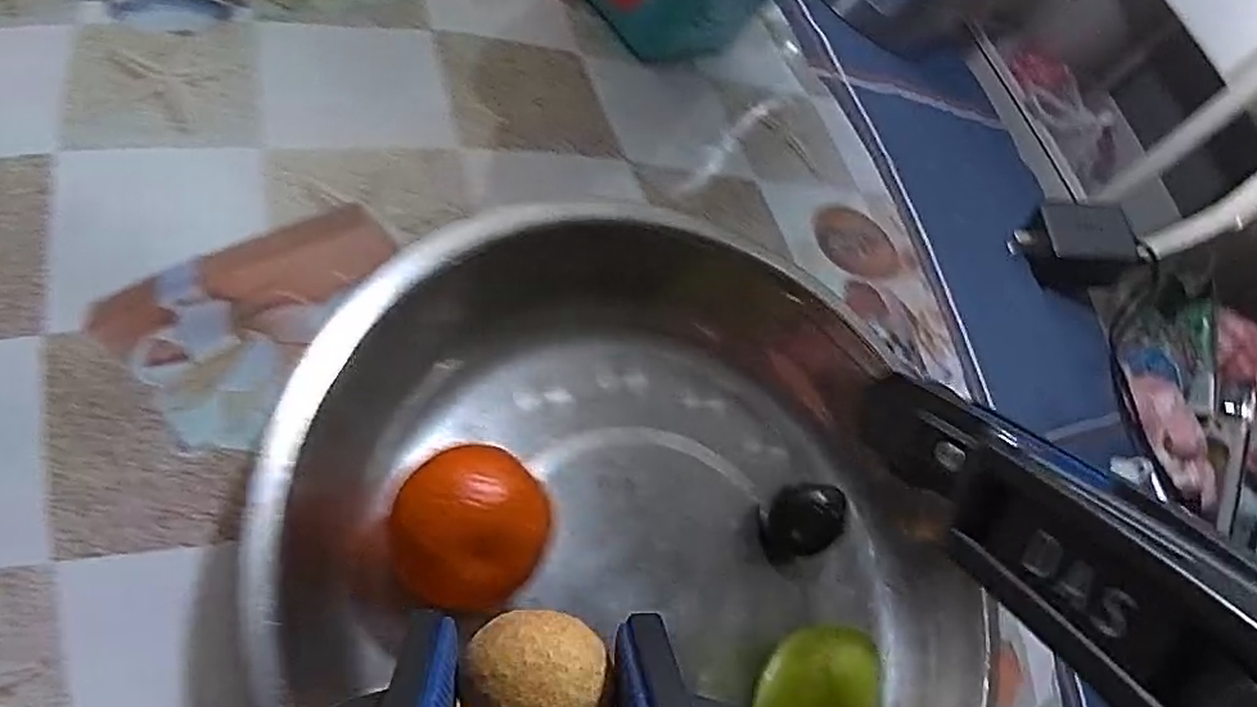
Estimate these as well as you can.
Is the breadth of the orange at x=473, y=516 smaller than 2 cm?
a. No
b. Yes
a
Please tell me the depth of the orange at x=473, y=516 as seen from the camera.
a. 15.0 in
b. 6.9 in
b
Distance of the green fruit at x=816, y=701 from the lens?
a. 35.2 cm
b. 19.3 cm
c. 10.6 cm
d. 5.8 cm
b
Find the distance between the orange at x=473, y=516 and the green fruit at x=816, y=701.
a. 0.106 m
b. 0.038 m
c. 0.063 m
a
